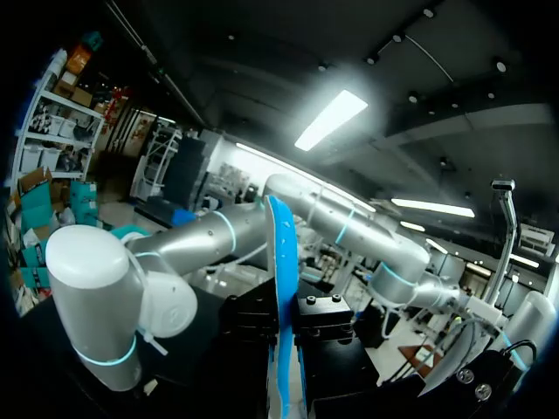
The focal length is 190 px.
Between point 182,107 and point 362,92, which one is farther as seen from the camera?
point 182,107

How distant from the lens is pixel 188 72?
97.45 inches

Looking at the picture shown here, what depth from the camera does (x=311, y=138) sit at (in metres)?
2.650

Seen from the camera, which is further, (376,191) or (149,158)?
(376,191)

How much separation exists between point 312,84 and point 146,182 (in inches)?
148.54

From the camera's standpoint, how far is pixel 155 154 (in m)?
3.168

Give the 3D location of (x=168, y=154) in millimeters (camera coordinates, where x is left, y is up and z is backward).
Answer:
(2539, 1315, -3297)

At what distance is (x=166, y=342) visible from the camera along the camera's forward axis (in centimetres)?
37.1

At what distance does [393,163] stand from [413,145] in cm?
81.5

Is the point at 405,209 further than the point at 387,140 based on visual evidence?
Yes

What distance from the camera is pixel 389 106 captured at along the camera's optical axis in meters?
1.911

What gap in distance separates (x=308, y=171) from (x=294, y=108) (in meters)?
1.967

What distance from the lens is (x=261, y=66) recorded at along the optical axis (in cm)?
223.1

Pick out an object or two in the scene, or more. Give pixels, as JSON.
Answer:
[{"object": "insole", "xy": [281, 263]}]

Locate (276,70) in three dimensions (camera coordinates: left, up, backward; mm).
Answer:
(125, 2242, -2229)

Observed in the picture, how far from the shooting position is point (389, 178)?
381.8 cm

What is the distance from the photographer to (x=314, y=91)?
7.887ft

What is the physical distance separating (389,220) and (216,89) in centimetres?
588.9
